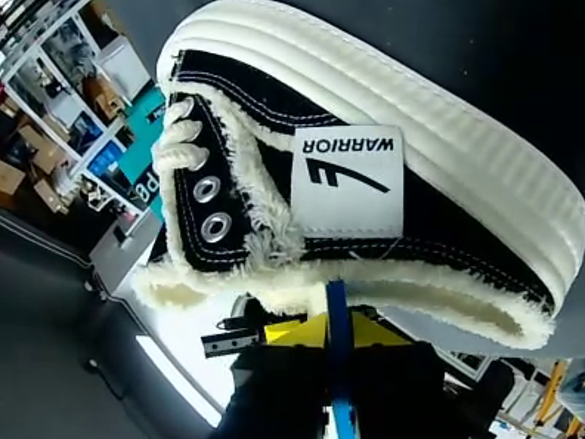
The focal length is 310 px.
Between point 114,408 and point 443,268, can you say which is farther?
point 114,408

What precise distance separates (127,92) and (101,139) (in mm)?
1509

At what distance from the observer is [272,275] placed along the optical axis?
0.087m

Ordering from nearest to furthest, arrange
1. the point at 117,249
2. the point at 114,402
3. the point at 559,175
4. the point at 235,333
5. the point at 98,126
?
the point at 559,175 < the point at 235,333 < the point at 98,126 < the point at 114,402 < the point at 117,249

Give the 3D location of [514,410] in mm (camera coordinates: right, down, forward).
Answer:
(2235, 2122, 2203)

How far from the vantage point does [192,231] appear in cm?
10.1

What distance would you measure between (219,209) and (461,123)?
0.085 meters

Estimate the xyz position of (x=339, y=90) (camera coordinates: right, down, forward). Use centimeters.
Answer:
(1.5, -4.3, 9.8)

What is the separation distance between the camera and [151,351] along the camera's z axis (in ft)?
10.117

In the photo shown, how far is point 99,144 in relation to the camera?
248.7cm

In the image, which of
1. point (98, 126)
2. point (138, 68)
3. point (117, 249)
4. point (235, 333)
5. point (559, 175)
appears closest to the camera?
point (559, 175)

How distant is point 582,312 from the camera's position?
11.5 cm

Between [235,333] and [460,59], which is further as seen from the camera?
[235,333]

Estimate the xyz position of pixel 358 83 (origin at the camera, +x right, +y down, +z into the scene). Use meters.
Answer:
(0.022, -0.046, 0.097)

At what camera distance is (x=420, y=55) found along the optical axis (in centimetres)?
9.1

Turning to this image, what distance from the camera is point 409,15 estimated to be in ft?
0.261

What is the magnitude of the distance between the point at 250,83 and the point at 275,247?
0.067m

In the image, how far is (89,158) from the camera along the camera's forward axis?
96.34 inches

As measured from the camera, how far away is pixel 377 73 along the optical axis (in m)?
0.098

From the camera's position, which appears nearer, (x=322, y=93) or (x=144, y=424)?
(x=322, y=93)

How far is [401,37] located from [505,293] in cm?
9.1

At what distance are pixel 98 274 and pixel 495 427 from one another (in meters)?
4.787

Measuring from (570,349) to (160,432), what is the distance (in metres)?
3.857
